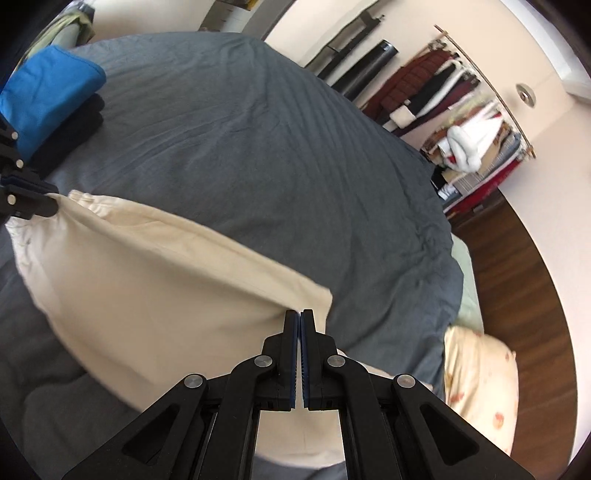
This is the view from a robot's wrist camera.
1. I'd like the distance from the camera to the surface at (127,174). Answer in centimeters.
24.5
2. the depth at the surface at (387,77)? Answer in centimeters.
111.9
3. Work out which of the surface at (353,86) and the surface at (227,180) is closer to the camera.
surface at (227,180)
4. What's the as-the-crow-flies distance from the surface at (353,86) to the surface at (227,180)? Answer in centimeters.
148.5
